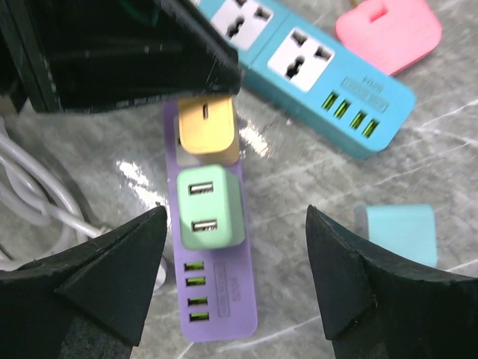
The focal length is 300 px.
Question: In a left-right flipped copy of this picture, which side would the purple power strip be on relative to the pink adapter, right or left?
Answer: right

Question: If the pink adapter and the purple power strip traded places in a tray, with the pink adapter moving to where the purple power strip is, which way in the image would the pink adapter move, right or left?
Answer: left

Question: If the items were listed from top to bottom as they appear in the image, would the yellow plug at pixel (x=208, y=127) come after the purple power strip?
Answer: no

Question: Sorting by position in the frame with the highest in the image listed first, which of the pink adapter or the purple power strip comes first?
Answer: the pink adapter

